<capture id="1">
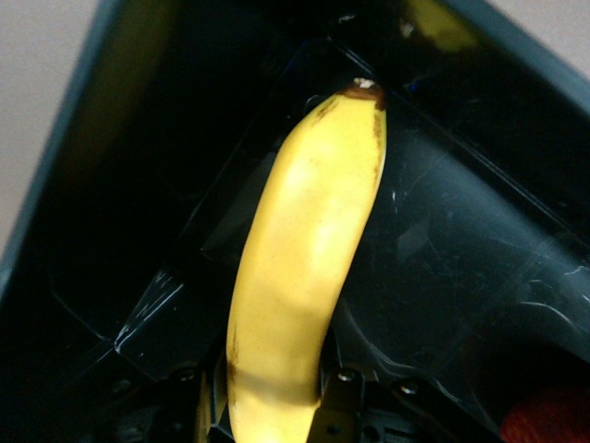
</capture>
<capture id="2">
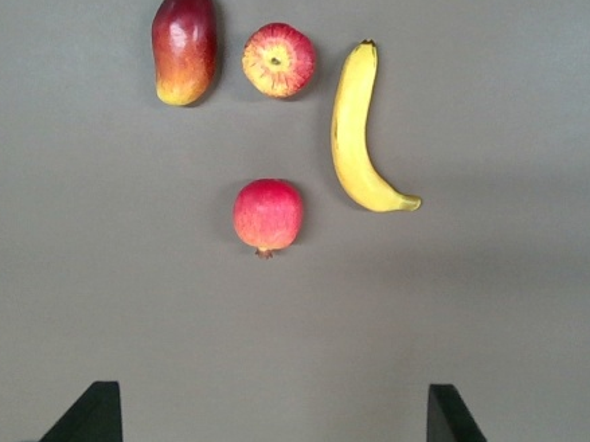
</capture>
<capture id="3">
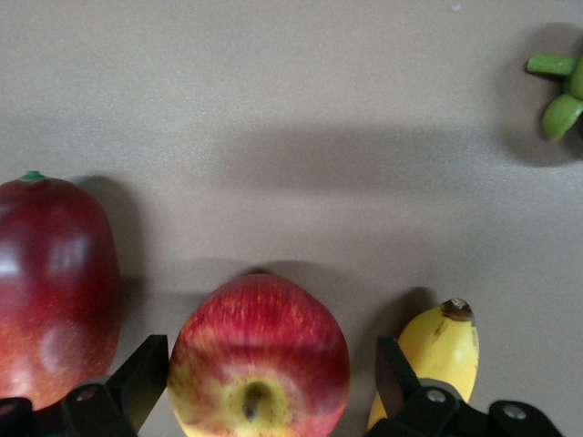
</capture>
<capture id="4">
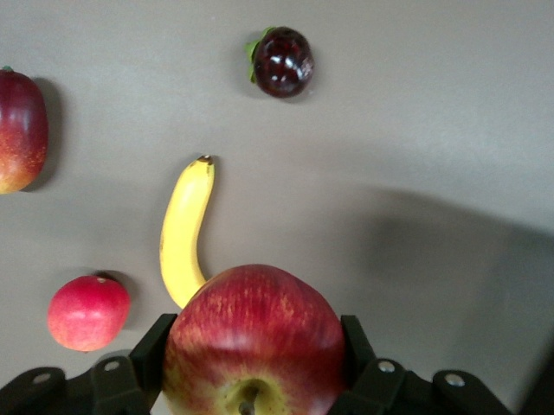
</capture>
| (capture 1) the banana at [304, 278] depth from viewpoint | 12.1cm |
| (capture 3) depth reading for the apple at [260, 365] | 12.5cm |
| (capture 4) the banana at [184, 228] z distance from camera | 34.7cm |
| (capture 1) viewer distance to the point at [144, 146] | 10.6cm |
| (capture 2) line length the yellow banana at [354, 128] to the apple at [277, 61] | 10.7cm |
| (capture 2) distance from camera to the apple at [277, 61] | 51.5cm |
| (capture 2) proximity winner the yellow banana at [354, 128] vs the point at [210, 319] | the yellow banana at [354, 128] |
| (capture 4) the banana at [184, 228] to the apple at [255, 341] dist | 25.1cm |
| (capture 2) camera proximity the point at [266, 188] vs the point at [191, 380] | the point at [266, 188] |
